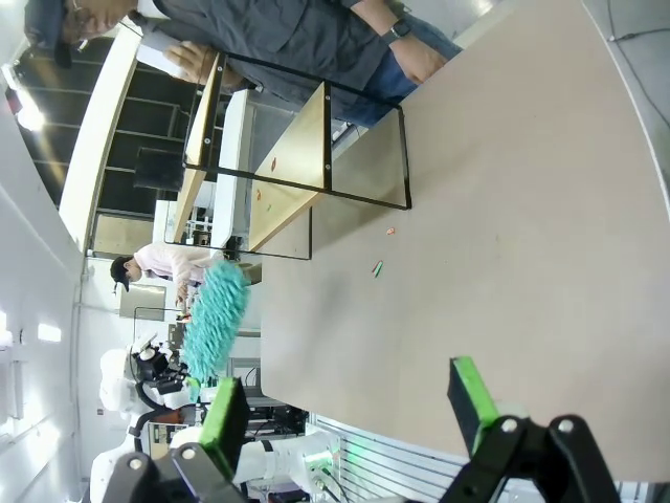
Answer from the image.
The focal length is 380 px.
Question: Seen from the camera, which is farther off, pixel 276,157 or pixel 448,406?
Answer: Pixel 276,157 is more distant.

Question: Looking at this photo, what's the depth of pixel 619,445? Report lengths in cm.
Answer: Maybe 25.9 cm.

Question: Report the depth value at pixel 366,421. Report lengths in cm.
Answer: Estimated at 65.4 cm.

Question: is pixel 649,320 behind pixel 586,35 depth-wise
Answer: No

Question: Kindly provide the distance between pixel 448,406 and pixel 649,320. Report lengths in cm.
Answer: Somewhere around 30.0 cm.

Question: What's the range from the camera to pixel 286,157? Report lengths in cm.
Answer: 67.1 cm, roughly.

